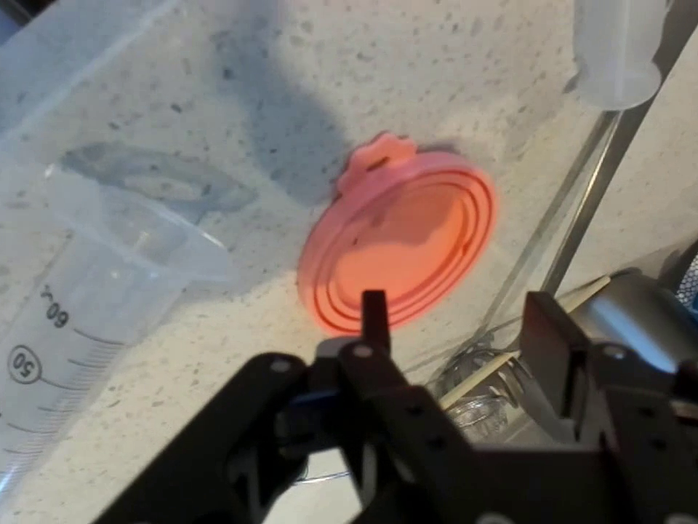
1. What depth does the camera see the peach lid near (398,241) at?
The camera is 0.223m from the peach lid near (398,241).
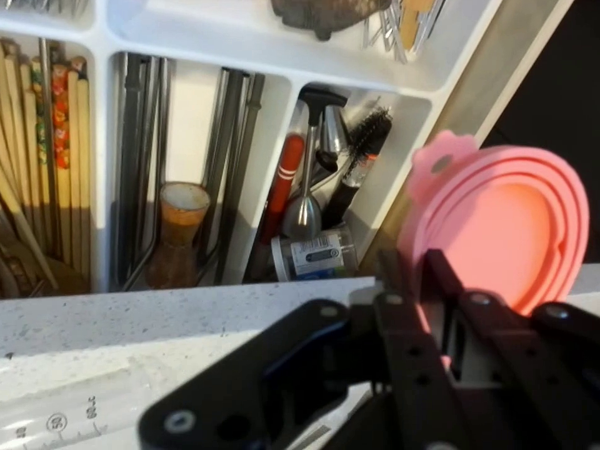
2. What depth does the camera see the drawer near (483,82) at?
The camera is 0.329m from the drawer near (483,82).
